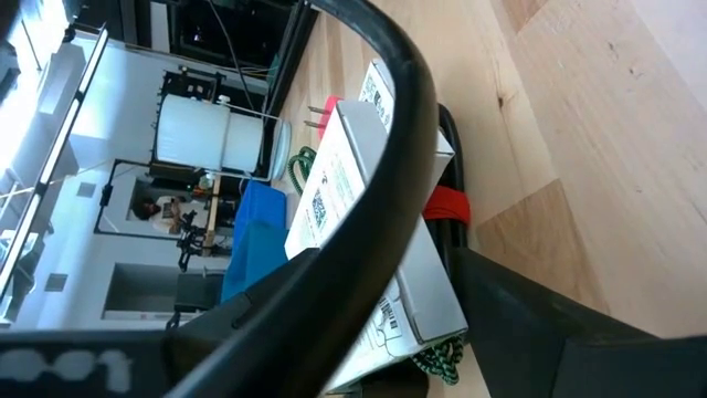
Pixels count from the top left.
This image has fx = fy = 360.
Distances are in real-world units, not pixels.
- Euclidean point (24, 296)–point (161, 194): 1535 mm.
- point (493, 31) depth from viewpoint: 174 mm.
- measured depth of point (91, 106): 3719 mm.
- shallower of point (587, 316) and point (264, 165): Point (587, 316).
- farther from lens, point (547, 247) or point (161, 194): Point (161, 194).
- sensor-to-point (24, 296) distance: 3349 mm.
